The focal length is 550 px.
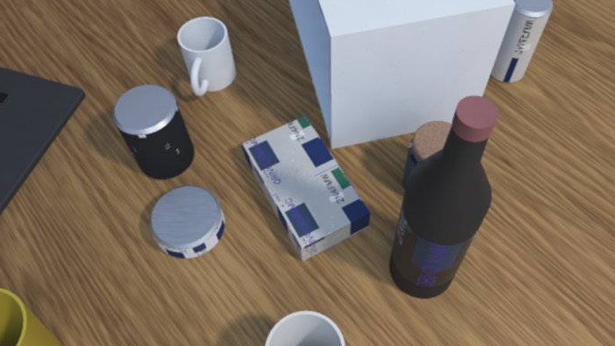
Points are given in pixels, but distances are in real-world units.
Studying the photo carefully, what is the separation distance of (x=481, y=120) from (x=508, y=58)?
406 mm

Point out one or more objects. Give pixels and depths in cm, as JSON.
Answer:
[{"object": "mug", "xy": [210, 61], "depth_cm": 74.9}, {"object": "can", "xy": [521, 34], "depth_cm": 70.2}]

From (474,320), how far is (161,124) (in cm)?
41.7

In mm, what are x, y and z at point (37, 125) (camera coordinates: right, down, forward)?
(-366, -65, 765)

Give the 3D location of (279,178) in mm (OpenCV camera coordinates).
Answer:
(-33, 6, 674)

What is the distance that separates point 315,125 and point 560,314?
0.38m

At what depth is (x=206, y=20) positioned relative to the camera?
768mm

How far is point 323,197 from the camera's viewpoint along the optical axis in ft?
2.16

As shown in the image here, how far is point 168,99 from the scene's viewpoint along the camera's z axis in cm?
65.4

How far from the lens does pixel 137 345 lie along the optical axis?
617 mm

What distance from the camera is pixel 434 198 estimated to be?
0.46 metres

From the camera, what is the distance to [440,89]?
0.68m

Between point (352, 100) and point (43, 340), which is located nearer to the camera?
point (43, 340)

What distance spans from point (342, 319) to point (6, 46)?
2.167 ft

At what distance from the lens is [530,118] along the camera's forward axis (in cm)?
75.3

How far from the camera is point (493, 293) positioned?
24.74 inches
